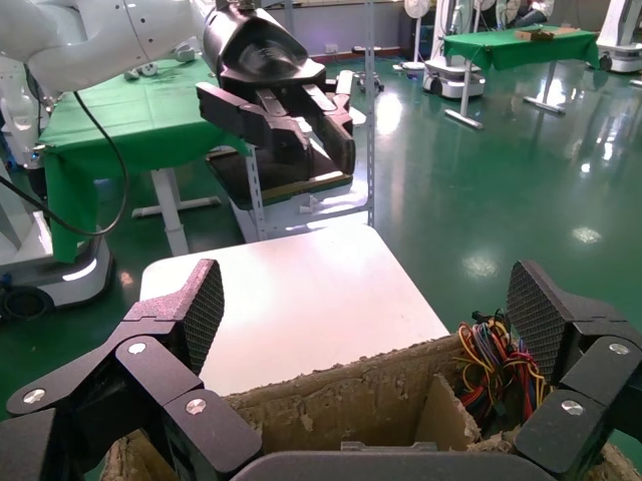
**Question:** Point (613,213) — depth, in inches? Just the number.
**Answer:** 95.2

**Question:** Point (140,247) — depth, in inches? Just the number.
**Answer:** 93.9

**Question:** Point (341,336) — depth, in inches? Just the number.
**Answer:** 33.0

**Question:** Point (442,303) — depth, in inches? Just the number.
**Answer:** 73.6

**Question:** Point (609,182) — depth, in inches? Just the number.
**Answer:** 108.0

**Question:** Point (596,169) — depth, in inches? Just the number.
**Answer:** 114.2

